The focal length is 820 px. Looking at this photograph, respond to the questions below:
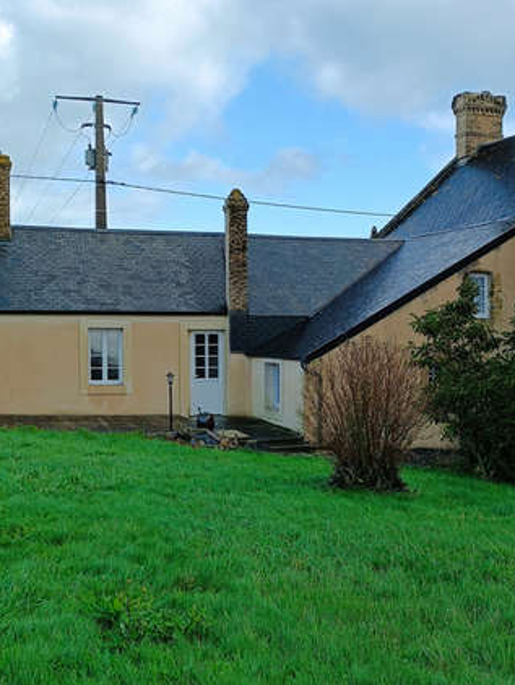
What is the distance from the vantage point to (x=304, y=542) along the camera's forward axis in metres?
7.76

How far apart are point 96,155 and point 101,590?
2873 centimetres

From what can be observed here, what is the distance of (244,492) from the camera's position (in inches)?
416

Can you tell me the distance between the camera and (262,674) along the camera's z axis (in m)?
4.42

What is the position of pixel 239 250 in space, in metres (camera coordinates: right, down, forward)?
(-0.53, -2.73, 24.70)

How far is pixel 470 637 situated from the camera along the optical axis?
202 inches

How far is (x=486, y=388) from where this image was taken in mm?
14598

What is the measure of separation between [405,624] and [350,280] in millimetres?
22027

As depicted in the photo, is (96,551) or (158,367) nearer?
(96,551)

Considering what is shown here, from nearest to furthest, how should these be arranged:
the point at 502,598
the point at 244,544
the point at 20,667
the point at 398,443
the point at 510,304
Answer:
the point at 20,667 → the point at 502,598 → the point at 244,544 → the point at 398,443 → the point at 510,304

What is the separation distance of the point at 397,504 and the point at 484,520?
1.33 meters

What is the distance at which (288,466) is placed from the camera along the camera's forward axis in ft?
46.2

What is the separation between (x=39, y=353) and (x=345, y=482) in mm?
14172

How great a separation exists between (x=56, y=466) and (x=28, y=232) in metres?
15.6

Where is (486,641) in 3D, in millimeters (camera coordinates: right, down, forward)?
(1433, 1877, 5047)

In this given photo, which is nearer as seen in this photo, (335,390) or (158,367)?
(335,390)

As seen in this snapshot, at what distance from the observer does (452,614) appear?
18.4ft

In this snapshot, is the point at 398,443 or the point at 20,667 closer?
the point at 20,667

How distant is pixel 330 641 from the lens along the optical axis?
4908 millimetres

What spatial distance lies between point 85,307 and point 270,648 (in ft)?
65.8

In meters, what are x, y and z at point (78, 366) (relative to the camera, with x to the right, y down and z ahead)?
(-5.22, 0.71, 24.00)

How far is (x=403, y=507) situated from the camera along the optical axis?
33.9ft

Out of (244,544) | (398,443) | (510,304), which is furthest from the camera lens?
(510,304)
